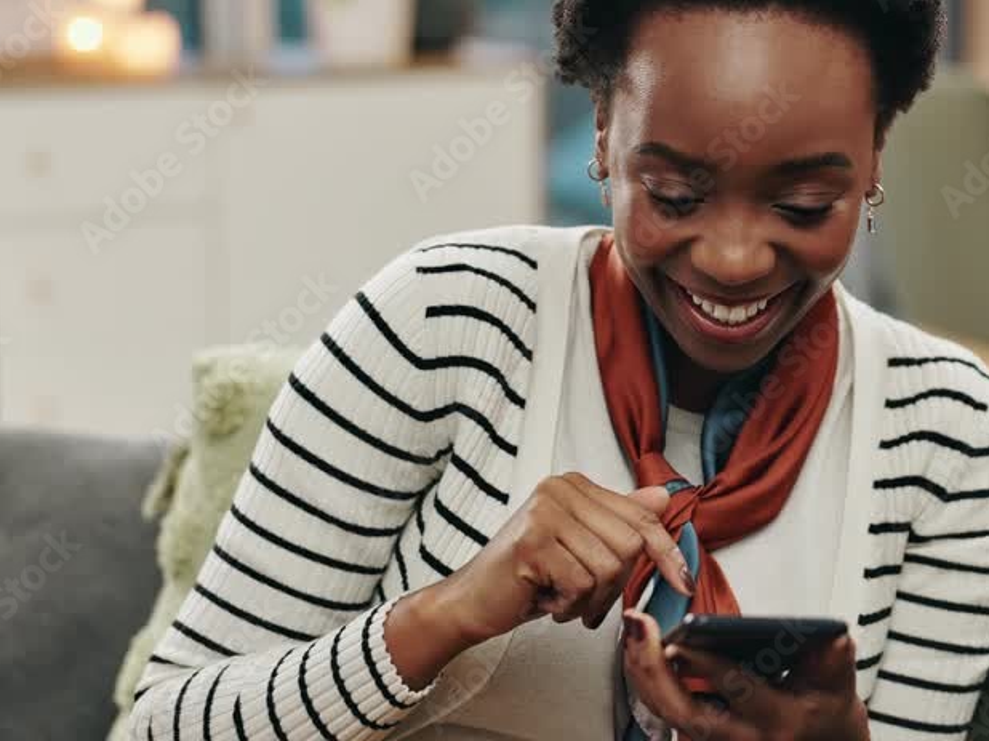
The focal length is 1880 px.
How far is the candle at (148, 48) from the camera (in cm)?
377.9
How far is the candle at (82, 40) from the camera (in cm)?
376.0
